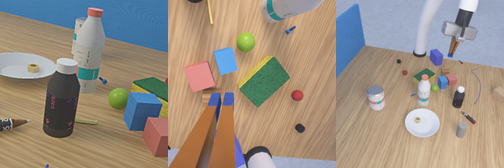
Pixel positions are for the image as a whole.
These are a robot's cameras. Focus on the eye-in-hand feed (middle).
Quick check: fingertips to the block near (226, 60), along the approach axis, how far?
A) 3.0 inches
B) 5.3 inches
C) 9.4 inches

B)

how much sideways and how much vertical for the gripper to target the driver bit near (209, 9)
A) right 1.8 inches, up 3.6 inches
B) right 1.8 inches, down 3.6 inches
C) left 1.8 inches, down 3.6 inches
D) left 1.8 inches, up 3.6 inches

D)

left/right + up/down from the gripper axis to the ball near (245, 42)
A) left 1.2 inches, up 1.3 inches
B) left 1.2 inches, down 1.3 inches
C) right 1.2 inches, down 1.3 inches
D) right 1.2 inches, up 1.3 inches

D)

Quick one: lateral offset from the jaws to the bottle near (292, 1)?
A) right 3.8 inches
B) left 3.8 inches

A)

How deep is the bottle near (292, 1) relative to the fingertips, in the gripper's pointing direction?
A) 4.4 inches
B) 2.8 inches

A)

